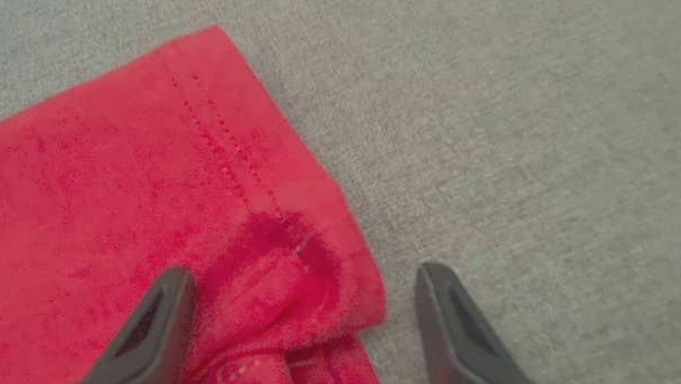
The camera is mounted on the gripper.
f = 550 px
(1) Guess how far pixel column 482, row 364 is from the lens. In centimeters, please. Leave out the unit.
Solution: 8.1
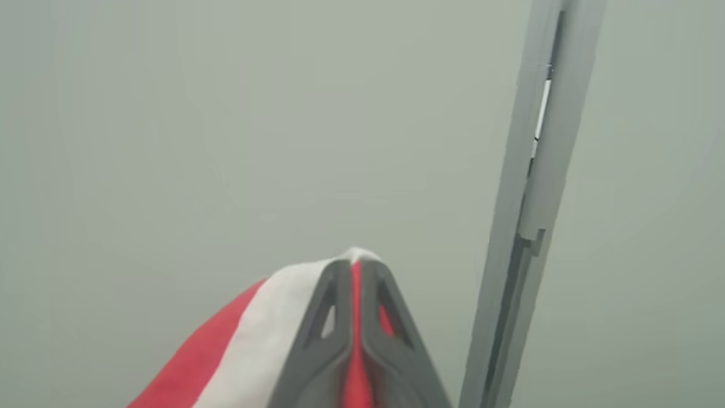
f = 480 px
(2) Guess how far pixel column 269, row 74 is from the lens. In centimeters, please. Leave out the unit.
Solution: 49.9
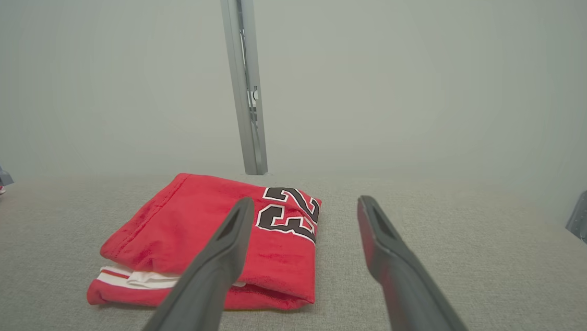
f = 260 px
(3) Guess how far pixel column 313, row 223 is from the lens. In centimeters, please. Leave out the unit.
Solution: 29.7
